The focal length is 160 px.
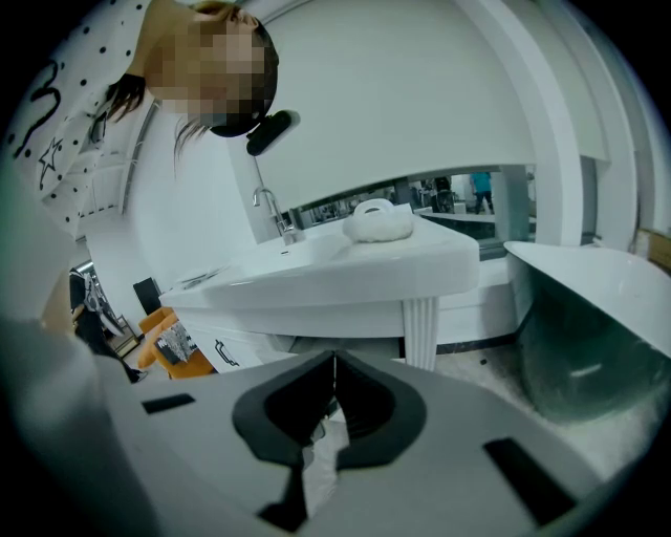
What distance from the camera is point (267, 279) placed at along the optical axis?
197 millimetres

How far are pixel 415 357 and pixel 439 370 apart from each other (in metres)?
0.78

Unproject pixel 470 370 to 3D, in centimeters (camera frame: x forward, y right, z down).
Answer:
(62.1, 72.2, 55.6)

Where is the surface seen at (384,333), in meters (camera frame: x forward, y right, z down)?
(0.225, 0.071, 0.097)

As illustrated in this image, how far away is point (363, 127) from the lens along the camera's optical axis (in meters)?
0.60

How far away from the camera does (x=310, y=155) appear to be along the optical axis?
2.345 feet

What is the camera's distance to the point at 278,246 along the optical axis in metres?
0.71

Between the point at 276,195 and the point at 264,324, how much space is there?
0.81m

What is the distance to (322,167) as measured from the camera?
0.73 metres

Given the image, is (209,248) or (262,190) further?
(209,248)

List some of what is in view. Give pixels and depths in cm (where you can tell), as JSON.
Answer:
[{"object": "tap", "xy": [289, 235], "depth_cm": 66.1}, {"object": "fluted pedestal", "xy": [419, 330], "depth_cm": 20.3}, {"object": "orange chair", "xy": [192, 368]}, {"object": "white sink", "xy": [336, 267], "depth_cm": 16.2}]

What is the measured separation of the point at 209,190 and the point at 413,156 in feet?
3.80

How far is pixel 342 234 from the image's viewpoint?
56.0 cm

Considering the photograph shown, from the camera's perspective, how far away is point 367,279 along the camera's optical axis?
155 millimetres

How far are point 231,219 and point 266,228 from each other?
0.22 meters

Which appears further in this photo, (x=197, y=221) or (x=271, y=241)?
(x=197, y=221)

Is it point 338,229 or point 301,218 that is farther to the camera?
point 301,218

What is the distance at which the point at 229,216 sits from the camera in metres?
0.80
